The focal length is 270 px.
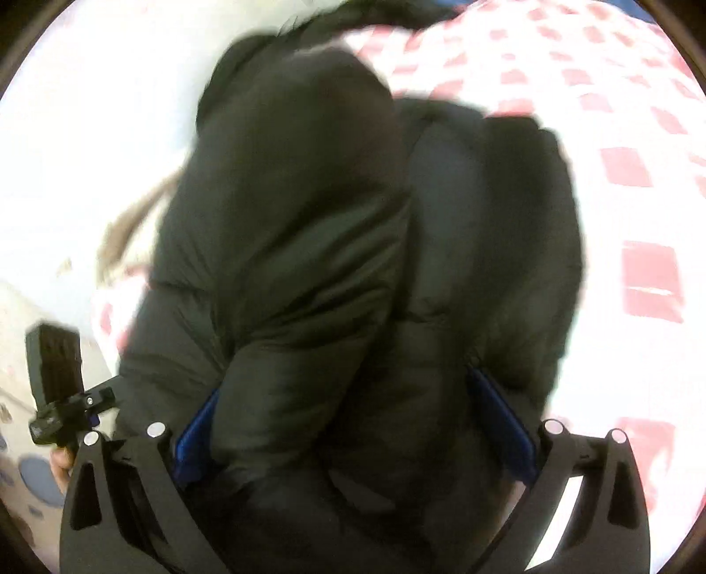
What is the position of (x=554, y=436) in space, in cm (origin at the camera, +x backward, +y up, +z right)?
(-5.8, -4.5, 6.2)

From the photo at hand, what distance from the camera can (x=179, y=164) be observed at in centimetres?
36.0

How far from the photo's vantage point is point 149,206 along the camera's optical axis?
33.0 cm

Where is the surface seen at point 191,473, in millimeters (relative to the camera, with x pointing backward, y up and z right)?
(-57, -56, -50)

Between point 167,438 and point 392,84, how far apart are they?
1.736 ft

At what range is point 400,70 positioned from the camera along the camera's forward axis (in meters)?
0.376

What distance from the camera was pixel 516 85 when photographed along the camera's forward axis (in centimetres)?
21.3

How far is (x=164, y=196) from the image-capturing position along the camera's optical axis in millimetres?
345

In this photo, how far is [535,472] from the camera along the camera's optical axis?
0.051 metres

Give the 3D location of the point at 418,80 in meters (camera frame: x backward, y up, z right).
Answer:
(-0.338, 0.349, 0.105)

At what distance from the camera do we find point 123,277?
0.332 m

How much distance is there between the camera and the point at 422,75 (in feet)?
1.114

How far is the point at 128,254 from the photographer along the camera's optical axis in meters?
0.314
